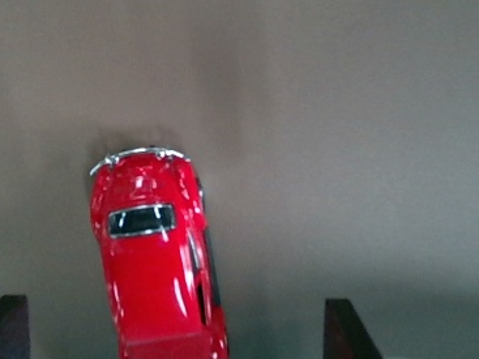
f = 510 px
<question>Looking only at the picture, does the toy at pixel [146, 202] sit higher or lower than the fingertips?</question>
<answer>higher</answer>
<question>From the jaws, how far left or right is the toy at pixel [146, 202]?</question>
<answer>1.3 cm to the left</answer>
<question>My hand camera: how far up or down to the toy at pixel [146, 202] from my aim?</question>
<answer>3.1 cm up</answer>
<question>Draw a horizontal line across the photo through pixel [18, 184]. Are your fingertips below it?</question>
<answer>yes</answer>
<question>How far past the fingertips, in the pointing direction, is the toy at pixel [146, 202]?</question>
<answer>about 1.9 cm</answer>
